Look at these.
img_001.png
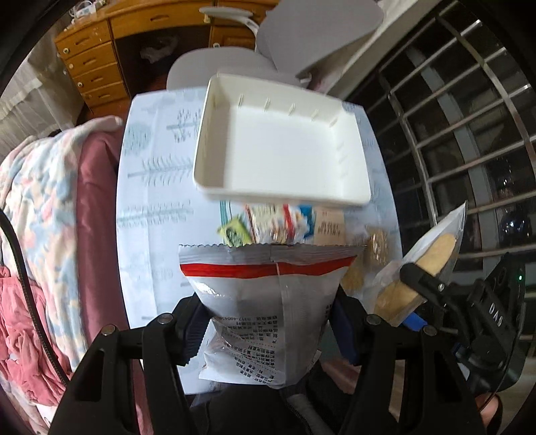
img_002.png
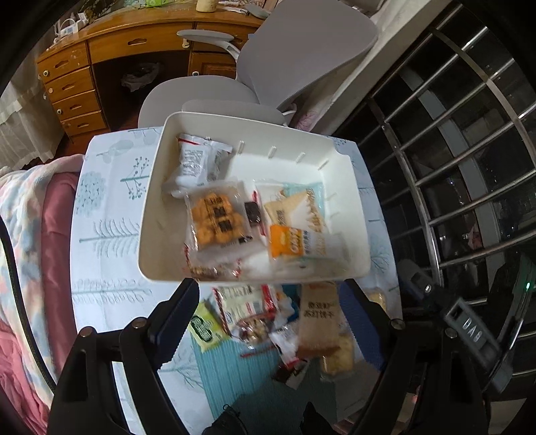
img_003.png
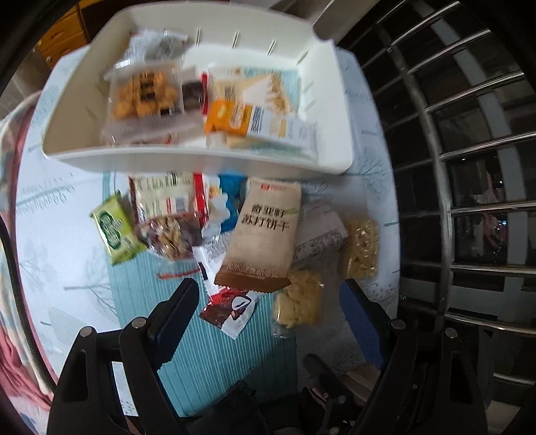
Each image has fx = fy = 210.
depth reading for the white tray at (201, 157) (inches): 6
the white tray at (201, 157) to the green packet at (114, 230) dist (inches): 5
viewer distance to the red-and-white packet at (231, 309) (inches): 9
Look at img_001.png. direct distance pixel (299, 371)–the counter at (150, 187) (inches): 15
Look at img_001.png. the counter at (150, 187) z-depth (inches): 14
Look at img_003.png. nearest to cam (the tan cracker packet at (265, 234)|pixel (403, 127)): tan cracker packet at (265, 234)
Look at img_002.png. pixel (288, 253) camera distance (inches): 12
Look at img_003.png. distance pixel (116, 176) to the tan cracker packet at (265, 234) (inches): 8
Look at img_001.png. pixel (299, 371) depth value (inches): 4
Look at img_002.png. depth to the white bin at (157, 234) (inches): 10
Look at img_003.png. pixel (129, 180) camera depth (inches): 8
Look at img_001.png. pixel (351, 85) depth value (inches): 22
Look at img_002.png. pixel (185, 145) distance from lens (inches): 12
